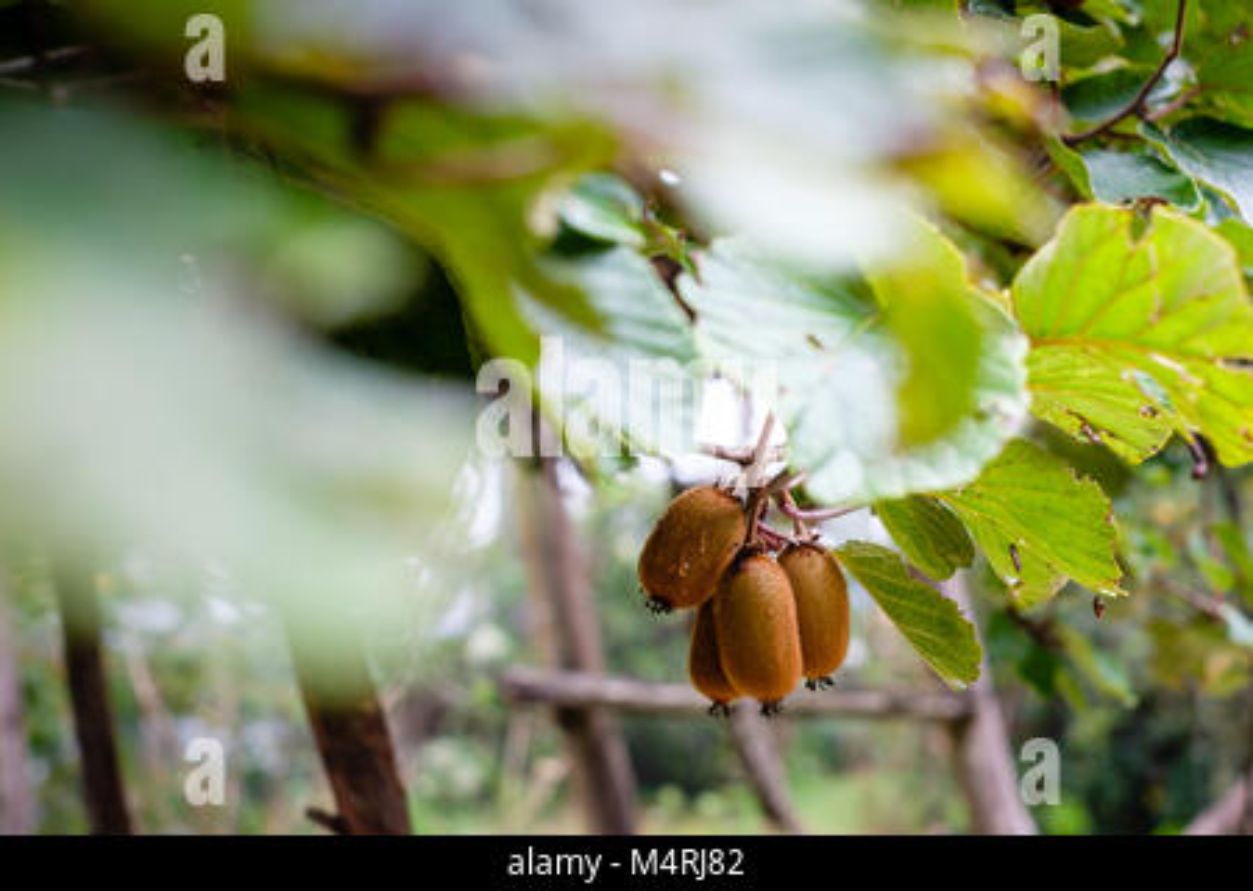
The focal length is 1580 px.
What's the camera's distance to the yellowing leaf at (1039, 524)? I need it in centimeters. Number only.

74.8

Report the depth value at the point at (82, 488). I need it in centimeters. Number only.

36.3

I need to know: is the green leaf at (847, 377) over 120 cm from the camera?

no

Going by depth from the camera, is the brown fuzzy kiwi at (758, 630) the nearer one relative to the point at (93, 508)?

no

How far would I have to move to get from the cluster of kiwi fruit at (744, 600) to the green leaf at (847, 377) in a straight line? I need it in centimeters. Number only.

15.9

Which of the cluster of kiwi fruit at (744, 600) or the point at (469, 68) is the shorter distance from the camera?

point at (469, 68)

